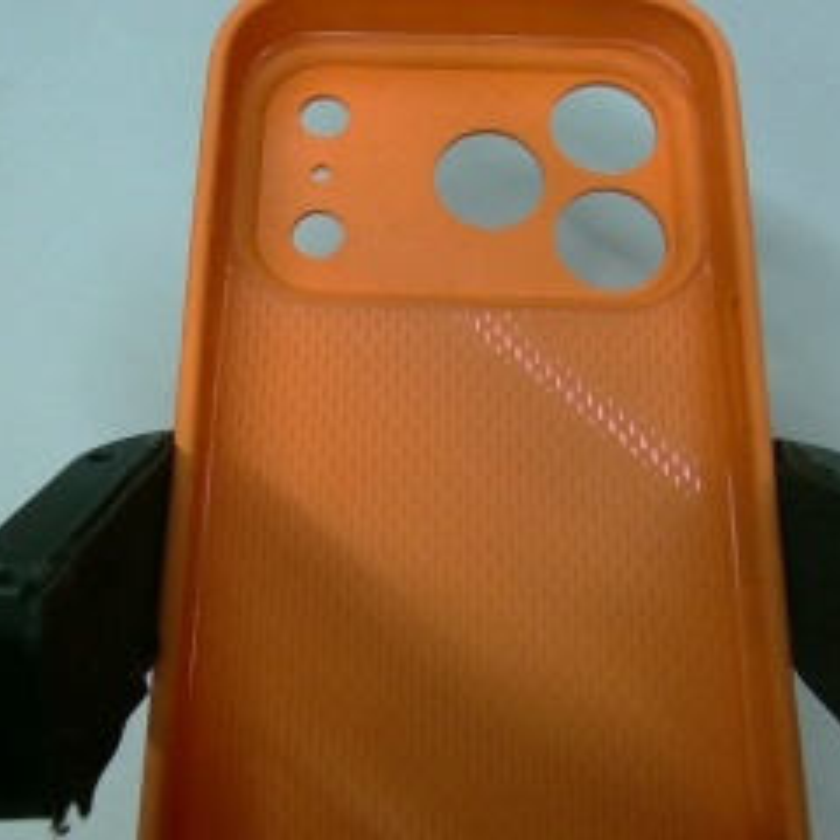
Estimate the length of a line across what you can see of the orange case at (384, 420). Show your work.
True size ≈ 6.7 cm
Edges: (180, 420), (764, 420)
Size in pixels = 764 − 180 = 584 px
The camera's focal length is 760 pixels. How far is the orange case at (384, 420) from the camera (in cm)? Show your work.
Depth = focal length × true size ÷ size in pixels = 760 × 6.7 ÷ 584 = 8.7 cm
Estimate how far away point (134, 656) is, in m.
0.08
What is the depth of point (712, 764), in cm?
8.2
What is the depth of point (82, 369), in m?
0.17
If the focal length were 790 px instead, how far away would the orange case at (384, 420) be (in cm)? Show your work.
Depth = focal length × true size ÷ size in pixels = 790 × 6.7 ÷ 584 = 9.1 cm
